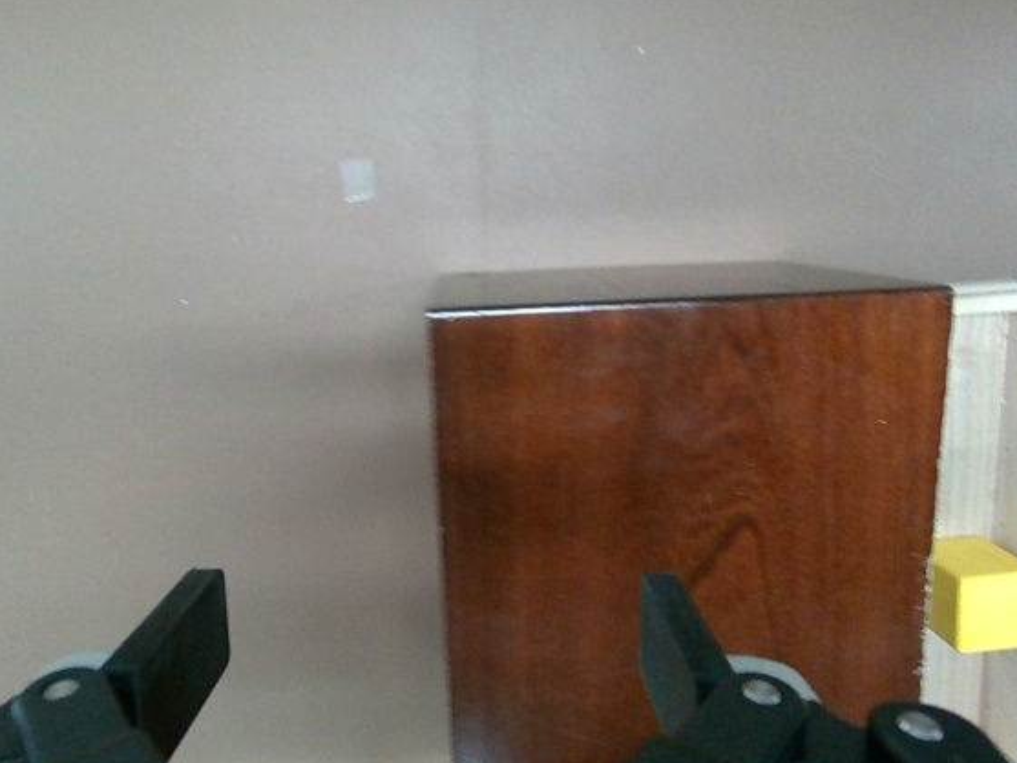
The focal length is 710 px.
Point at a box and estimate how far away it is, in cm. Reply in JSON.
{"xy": [689, 504], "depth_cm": 35.8}
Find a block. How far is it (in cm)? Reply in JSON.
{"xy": [979, 592], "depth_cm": 40.8}
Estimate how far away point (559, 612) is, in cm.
36.9
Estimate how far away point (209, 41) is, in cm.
51.7
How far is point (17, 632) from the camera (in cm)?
60.3
